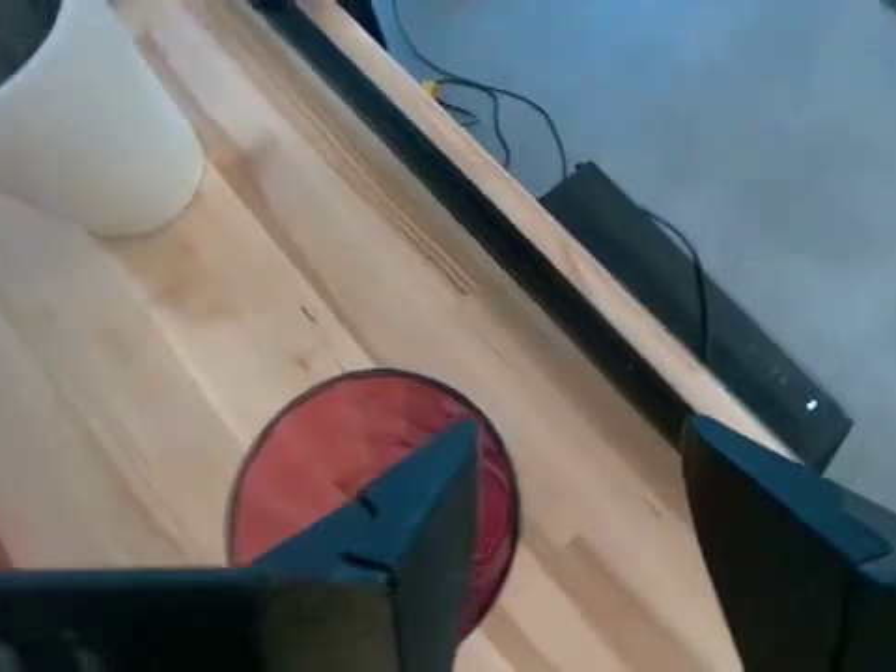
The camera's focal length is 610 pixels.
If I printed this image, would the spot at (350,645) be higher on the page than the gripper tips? no
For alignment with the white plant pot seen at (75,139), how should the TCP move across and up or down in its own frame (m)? 0.237 left; 0.043 up
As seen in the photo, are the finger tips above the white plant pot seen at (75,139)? no
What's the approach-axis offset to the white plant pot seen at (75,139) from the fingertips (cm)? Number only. 21.8
